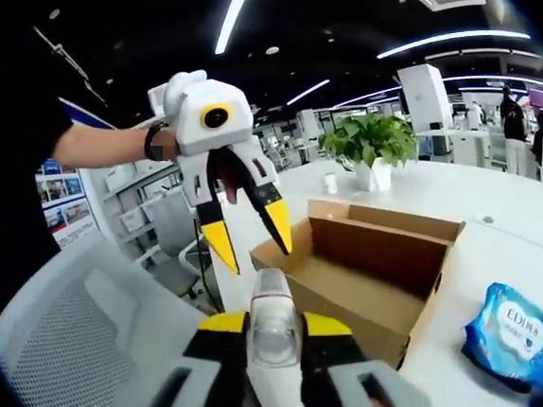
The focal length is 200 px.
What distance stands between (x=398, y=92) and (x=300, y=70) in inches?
125.56

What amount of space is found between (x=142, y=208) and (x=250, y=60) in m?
3.037

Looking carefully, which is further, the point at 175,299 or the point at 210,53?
the point at 210,53

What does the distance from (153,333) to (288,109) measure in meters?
6.184

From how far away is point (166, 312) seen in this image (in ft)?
0.711

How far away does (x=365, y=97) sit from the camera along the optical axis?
499.6 cm

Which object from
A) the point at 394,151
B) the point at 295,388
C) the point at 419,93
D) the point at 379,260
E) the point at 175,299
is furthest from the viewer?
the point at 419,93

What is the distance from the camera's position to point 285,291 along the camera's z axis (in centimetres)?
12.5

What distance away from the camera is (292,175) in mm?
1500

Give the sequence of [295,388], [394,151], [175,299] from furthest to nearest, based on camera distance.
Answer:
[394,151], [175,299], [295,388]

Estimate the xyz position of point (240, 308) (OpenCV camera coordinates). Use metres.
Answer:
(-0.058, 0.194, 0.334)

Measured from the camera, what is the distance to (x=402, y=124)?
1.868 feet

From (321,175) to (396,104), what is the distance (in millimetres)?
5587

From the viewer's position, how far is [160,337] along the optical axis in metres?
0.176

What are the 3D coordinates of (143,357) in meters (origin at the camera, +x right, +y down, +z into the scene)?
(-0.146, 0.166, 0.137)

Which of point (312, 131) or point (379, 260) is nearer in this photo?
point (379, 260)

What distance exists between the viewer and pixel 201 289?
1355 mm

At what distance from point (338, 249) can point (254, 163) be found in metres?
0.261

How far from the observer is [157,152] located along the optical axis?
0.788 feet

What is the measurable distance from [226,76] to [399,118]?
3721 millimetres

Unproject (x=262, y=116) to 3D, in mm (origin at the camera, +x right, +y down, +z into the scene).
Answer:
(-275, -2625, 5639)

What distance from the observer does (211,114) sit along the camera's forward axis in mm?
156

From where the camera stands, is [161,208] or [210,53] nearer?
[161,208]
